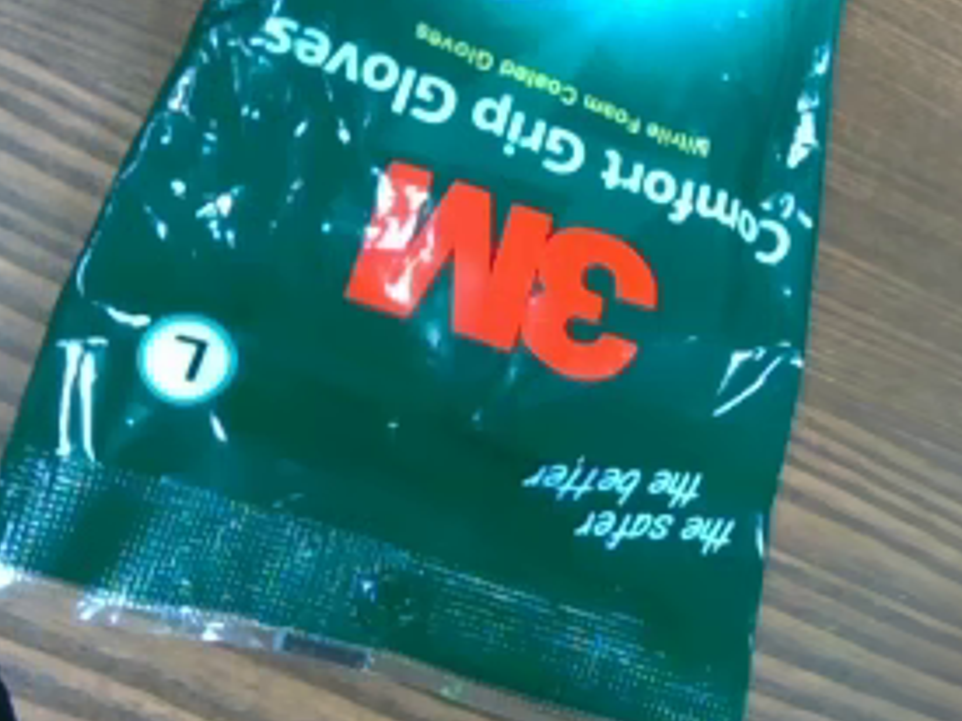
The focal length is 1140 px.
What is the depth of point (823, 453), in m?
0.256
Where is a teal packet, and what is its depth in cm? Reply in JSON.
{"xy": [414, 393], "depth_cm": 20.9}
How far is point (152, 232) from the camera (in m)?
0.202
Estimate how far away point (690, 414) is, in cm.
22.8
